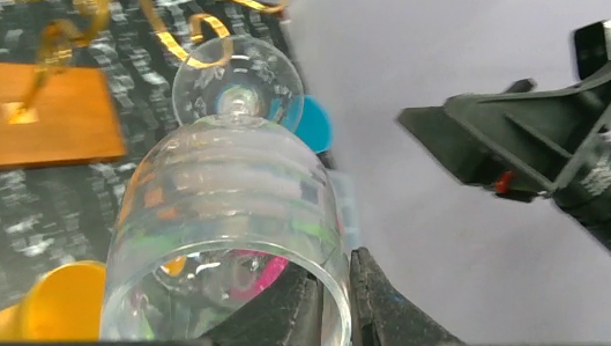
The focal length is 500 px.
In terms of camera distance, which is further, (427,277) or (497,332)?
(427,277)

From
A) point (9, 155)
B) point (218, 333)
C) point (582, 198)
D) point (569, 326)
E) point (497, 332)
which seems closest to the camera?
point (218, 333)

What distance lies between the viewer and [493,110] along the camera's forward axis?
0.30 metres

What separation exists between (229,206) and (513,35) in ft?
2.36

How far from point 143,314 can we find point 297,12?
960mm

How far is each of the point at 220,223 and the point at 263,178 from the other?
0.02m

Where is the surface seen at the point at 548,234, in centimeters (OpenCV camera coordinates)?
(36.4, 9.1, 71.8)

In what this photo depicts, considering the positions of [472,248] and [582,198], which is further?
[472,248]

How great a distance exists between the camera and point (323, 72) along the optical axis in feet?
3.25

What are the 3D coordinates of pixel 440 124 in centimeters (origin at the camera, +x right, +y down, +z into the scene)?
(10.6, -3.8, 38.5)

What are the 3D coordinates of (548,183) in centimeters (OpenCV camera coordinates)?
(14.4, 0.6, 28.6)

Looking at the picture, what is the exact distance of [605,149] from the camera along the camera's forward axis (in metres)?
0.33

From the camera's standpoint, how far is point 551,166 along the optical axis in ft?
0.98

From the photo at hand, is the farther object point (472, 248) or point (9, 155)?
point (472, 248)

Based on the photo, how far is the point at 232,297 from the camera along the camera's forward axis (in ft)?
0.49

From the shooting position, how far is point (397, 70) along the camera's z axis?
871mm

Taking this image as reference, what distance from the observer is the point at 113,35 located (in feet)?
2.38

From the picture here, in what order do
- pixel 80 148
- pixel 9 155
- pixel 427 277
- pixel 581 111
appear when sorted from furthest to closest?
pixel 427 277, pixel 80 148, pixel 9 155, pixel 581 111

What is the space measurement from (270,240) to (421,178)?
2.525 ft

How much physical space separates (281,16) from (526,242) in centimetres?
62.6

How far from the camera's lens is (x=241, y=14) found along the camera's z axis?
3.034ft

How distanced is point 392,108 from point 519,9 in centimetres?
26.2

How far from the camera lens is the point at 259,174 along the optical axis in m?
0.13
